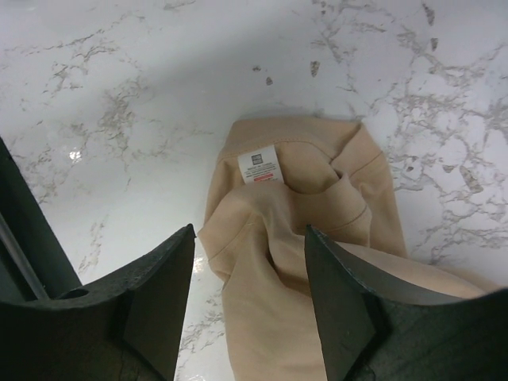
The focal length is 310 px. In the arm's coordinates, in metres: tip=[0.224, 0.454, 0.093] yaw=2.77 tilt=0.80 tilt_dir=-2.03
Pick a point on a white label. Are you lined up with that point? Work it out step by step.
White label: pixel (259, 166)
Spot straight below the gripper: (243, 220)
Gap right in the image ≈ 0.011 m
Gap up in the image ≈ 0.033 m
Image right, in the arm's axes = (cos(yaw), sin(yaw)) = (cos(2.77), sin(2.77)) = (-0.932, 0.363)
Image up, in the arm's axes = (-sin(yaw), cos(yaw)) = (-0.363, -0.932)
Move = gap right · image right + gap up · image up = 0.011 · (-0.932, 0.363) + 0.033 · (-0.363, -0.932) = (-0.022, -0.027) m
Goal = tip + move = (0.224, 0.454) + (-0.022, -0.027) = (0.202, 0.427) m
Distance to move = √((-0.022)² + (-0.027)²) = 0.035 m
Lined up (within 0.02 m)? 0.035 ≥ 0.02, so no
